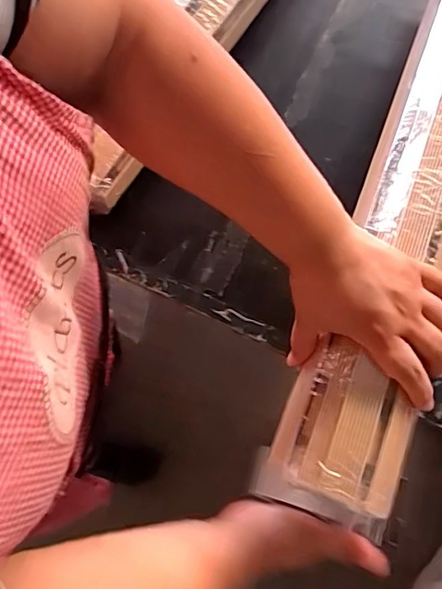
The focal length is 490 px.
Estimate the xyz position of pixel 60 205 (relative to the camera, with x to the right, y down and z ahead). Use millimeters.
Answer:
(-95, -54, 281)

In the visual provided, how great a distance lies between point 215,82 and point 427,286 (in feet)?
0.75

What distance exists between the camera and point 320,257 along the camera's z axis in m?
0.38

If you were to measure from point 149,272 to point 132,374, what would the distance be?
2.610 ft

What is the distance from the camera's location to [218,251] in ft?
1.65

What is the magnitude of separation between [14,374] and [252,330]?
0.933 feet

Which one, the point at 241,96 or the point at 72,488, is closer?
the point at 241,96

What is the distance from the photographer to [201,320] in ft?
4.03

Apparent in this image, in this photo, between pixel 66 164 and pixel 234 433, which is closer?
pixel 66 164

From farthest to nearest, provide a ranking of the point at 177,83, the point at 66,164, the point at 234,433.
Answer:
the point at 234,433 → the point at 177,83 → the point at 66,164

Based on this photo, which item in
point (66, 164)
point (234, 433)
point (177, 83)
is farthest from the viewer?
point (234, 433)

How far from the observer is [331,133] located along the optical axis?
1.727ft

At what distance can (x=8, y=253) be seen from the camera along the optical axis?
0.23 metres

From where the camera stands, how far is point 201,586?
1.309ft

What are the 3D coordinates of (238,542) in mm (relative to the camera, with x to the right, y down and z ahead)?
(13, 203, 431)

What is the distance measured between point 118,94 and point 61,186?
0.10 meters

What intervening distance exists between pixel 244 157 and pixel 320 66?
1.023ft

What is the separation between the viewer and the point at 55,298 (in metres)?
0.28

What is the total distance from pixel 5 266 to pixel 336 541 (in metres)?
0.35

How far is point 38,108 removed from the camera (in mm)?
249

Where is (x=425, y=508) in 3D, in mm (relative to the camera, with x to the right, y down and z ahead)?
(498, 515, 1281)

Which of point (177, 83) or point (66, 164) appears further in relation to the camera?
point (177, 83)

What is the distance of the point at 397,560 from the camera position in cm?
126.9
